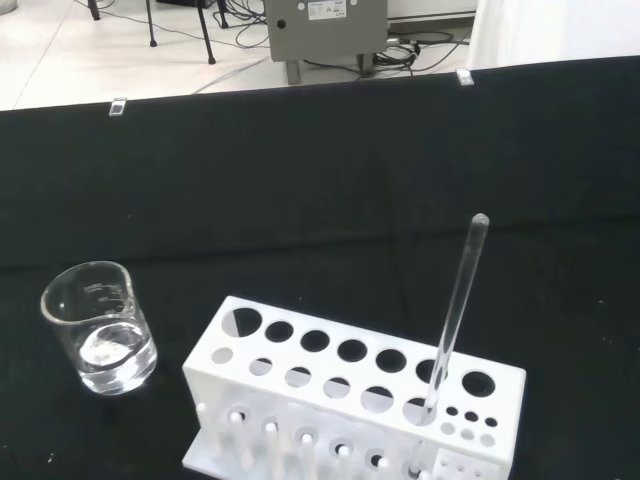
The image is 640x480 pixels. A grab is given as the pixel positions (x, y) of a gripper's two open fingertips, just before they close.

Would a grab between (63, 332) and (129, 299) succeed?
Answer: No

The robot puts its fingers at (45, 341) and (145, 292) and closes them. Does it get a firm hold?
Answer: Yes

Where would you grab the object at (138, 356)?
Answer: [[40, 340], [149, 290]]

